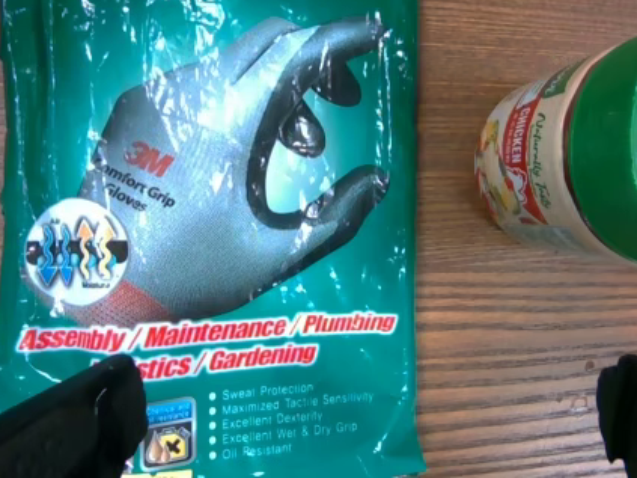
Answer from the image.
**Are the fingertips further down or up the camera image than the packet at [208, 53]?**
down

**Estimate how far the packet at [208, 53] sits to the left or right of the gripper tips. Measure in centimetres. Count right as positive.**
-5.3

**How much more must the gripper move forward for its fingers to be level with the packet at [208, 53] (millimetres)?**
88

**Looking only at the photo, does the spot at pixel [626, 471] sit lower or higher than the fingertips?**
lower

